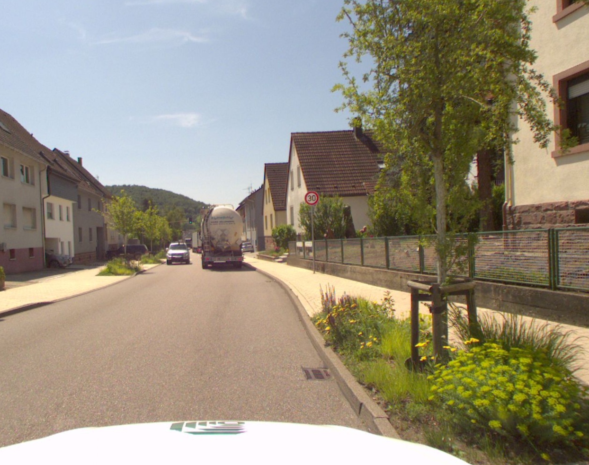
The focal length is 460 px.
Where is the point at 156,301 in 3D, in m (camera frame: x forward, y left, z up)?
(11.75, 3.75, -1.83)

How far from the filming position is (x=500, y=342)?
14.7ft

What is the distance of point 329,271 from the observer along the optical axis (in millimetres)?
18737

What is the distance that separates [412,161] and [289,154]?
3228 cm

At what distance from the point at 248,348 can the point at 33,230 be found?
2507cm

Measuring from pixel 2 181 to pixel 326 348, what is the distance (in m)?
22.7

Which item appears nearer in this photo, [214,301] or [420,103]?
[420,103]

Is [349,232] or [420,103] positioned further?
[349,232]

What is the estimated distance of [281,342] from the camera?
715 centimetres

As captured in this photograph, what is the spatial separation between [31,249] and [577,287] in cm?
2742

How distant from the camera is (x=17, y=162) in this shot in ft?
79.1

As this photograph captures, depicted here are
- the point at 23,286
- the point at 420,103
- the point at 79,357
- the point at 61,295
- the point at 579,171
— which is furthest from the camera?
the point at 23,286

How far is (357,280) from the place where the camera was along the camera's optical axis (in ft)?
50.6

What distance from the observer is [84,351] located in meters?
6.10

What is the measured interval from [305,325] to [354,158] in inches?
1064

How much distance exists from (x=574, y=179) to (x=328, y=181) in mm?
21974

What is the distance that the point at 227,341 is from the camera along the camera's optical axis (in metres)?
7.04

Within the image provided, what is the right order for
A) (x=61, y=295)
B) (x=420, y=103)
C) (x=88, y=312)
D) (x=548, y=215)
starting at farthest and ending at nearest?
(x=61, y=295) → (x=548, y=215) → (x=88, y=312) → (x=420, y=103)

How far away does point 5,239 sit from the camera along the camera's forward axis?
22.0 m

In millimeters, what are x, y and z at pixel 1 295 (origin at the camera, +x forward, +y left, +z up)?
(12749, 9168, -1953)

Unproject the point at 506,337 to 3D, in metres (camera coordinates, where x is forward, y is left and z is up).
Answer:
(4.44, -1.77, -0.91)

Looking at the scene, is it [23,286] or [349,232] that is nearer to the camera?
[23,286]

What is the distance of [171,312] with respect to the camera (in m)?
9.90
